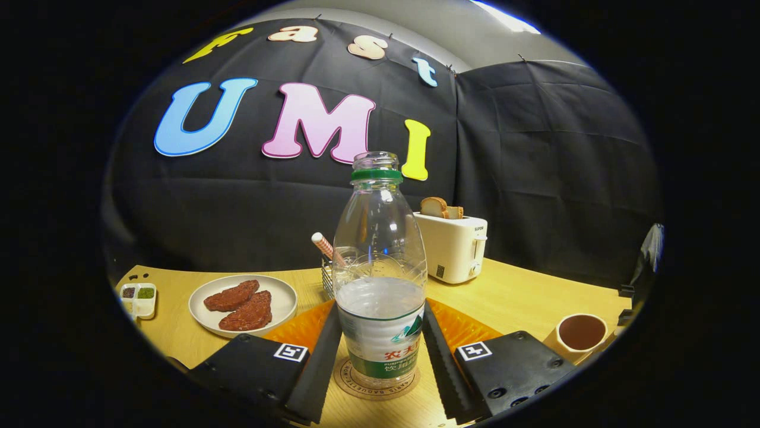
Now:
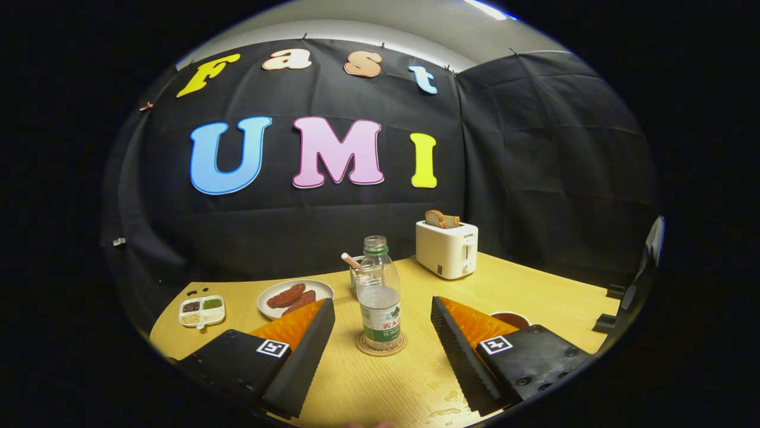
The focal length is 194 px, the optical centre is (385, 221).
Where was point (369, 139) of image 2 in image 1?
[361, 116]
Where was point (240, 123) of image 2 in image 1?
[223, 83]
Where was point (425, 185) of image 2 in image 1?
[415, 176]
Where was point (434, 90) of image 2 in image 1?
[434, 83]
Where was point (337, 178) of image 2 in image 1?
[317, 151]
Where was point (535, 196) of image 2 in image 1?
[531, 199]
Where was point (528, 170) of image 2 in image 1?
[525, 171]
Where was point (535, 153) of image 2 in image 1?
[533, 155]
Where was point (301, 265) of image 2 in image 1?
[260, 256]
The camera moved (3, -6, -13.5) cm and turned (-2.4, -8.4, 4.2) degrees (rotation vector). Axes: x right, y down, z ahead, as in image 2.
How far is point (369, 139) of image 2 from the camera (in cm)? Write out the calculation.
In image 1: (361, 116)
Lens distortion: too large to triangulate
Depth by eye ≈ 67.3 cm
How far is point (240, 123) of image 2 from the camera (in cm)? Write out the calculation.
In image 1: (223, 83)
Lens distortion: too large to triangulate
Depth by eye ≈ 42.0 cm
